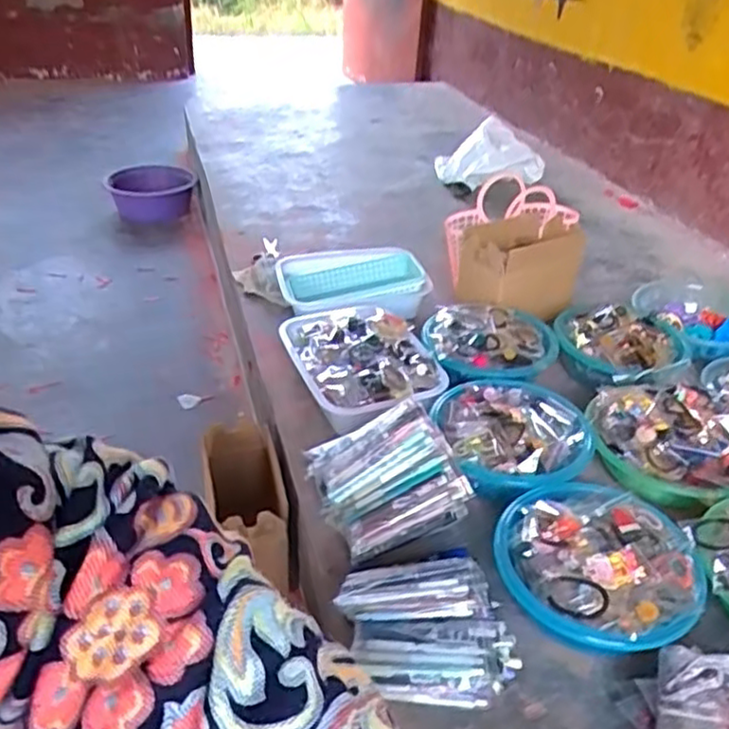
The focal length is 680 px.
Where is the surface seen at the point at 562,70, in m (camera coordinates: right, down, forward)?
(0.630, -0.934, 2.173)

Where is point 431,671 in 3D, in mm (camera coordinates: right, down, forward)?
(68, 311, 692)

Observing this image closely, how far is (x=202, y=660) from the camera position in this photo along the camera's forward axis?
0.225m

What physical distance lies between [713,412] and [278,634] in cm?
90.0

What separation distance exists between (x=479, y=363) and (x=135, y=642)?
0.903m

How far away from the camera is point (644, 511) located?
2.701ft

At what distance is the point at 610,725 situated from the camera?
69.3 centimetres

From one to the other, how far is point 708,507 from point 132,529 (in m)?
0.796

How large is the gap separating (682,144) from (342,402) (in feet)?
4.148

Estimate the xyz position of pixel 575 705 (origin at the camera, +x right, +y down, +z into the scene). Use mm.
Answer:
(219, 355, 711)

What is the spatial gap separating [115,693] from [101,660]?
0.043ft

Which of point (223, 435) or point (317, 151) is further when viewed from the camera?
point (317, 151)

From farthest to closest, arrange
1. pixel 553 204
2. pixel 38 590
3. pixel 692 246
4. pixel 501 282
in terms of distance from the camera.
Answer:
pixel 692 246, pixel 553 204, pixel 501 282, pixel 38 590

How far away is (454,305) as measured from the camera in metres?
1.209

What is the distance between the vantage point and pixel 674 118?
5.727 feet

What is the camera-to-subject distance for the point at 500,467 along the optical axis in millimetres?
897

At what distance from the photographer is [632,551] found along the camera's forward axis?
766 mm

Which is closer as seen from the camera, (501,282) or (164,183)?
(501,282)

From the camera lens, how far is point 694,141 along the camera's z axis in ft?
5.578

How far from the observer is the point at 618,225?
174.9 centimetres

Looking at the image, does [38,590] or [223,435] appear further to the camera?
[223,435]

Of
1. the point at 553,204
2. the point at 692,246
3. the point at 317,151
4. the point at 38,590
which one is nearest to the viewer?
the point at 38,590

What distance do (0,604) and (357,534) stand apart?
2.072 ft
